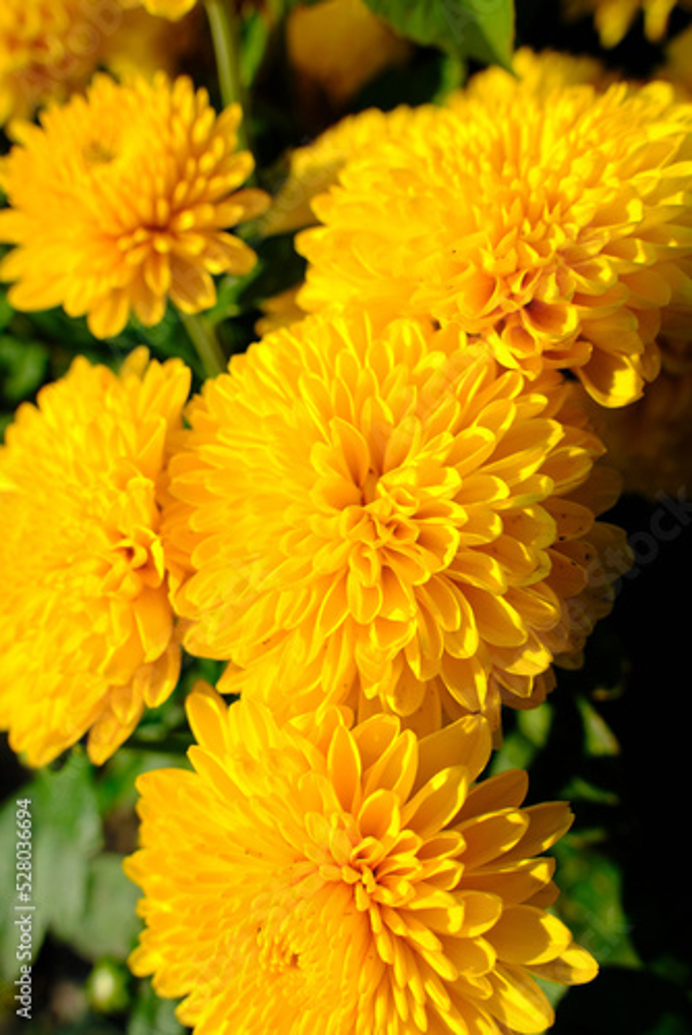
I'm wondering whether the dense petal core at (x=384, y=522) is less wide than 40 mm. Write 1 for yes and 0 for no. 0
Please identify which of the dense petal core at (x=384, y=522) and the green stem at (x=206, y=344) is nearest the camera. The dense petal core.
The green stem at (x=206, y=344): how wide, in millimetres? 4 mm.
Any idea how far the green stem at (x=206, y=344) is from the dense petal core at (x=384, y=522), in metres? 0.074 m.
